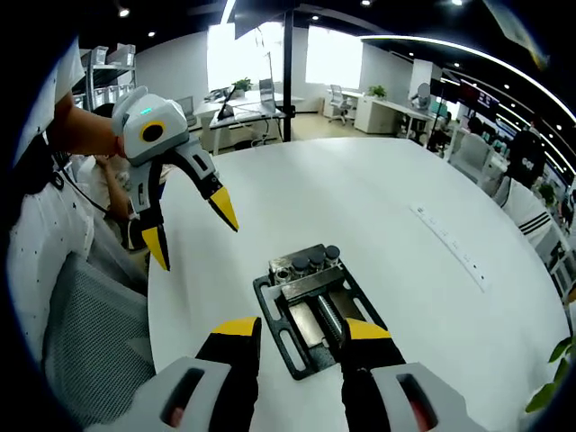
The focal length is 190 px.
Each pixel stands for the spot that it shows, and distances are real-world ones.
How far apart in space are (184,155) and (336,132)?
3447 millimetres

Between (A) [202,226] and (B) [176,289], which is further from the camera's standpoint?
(A) [202,226]

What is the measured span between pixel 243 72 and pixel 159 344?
14.566 feet

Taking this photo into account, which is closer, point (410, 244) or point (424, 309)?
point (424, 309)

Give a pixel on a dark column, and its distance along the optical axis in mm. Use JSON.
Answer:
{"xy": [288, 67], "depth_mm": 605}

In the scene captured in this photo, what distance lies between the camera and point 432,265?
287mm

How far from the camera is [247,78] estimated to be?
2.262 meters

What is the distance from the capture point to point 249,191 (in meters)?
0.426

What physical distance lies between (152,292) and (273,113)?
665 mm

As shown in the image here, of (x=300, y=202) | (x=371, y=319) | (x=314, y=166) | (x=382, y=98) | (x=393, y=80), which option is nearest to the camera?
(x=371, y=319)

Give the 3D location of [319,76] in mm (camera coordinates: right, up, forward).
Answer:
(543, 3605, 3472)

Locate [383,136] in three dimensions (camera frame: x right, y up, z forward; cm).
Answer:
(180.1, 189.3, 330.6)

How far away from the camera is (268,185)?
44.2cm

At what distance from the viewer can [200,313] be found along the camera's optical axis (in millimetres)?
222

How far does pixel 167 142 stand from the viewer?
0.162 m

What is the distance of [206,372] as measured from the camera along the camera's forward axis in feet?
0.167

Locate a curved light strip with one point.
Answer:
(438, 41)

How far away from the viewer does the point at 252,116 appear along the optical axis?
1.968 ft

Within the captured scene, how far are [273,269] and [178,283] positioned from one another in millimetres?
162
